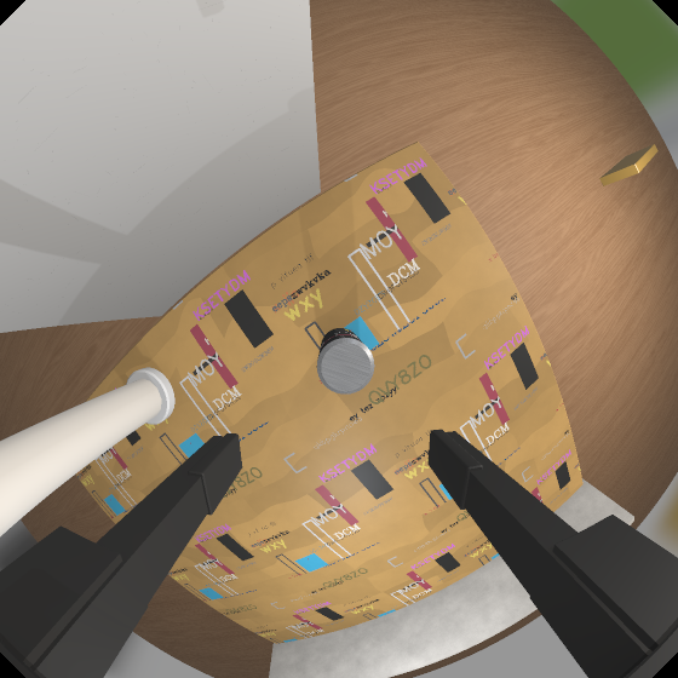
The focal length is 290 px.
The can @ column 344, row 362 — depth? Round it. Say it as you would aloud. Twenty-six centimetres.
Which is closest to the camera between the spot at column 294, row 142 and the spot at column 589, row 436? The spot at column 294, row 142.
Which sits closer to the camera, the spot at column 406, row 36 or the spot at column 86, row 503, in this frame? The spot at column 406, row 36.
